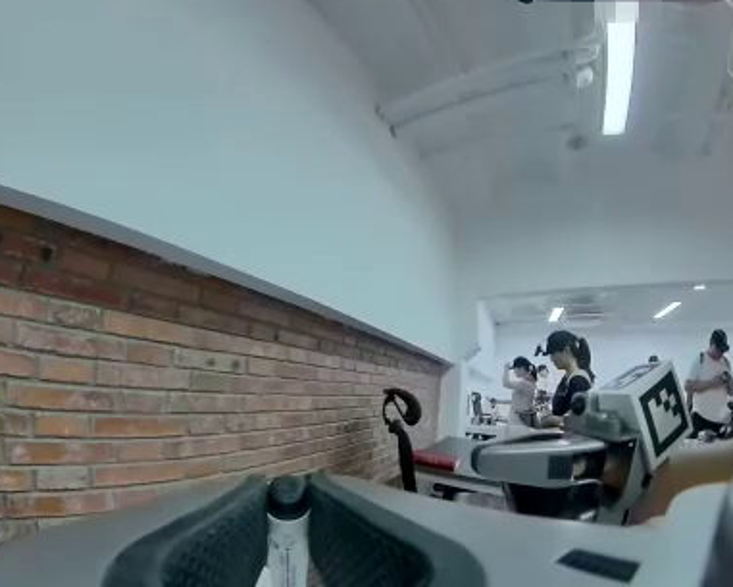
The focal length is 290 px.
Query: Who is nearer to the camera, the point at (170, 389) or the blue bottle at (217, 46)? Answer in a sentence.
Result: I don't see the blue bottle anywhere in the frame.
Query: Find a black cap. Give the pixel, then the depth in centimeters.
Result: (289, 497), 8.6 centimeters
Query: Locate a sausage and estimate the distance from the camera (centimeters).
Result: No sausage in view, so I can't say.
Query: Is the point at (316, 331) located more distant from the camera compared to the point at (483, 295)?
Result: no
